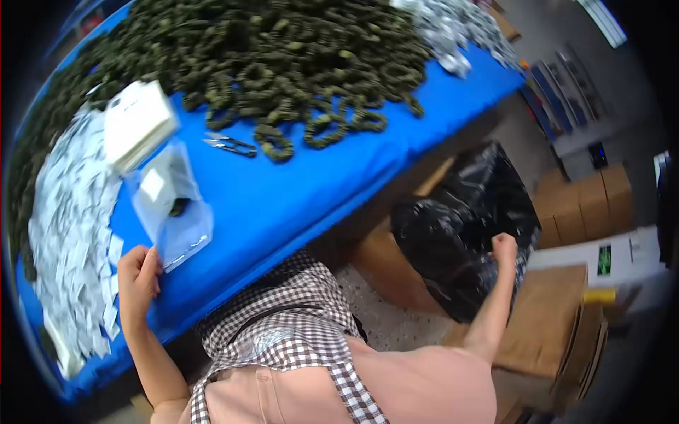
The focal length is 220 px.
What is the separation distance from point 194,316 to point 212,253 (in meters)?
0.121

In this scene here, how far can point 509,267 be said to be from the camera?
14.17 inches

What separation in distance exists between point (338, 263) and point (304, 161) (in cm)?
92.5

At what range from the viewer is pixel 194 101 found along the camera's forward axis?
0.268 m

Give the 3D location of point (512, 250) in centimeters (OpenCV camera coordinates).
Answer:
(39.6, 8.9, 38.6)

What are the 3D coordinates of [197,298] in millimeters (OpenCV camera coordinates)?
(-222, 132, 263)

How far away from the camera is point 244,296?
1.402ft

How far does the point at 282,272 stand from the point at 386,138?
1.229 ft

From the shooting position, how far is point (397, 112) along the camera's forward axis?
16.00 inches

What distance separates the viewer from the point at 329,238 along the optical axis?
117.6cm

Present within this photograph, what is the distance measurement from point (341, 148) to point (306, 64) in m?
0.175

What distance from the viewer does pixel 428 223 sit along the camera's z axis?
17.35 inches

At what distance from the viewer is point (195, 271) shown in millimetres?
257

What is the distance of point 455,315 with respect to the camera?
56.3 centimetres

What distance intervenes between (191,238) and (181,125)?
0.659ft

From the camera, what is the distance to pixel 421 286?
619mm

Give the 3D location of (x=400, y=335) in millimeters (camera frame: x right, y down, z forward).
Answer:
(357, 753, 1145)

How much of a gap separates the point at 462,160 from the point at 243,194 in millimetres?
655
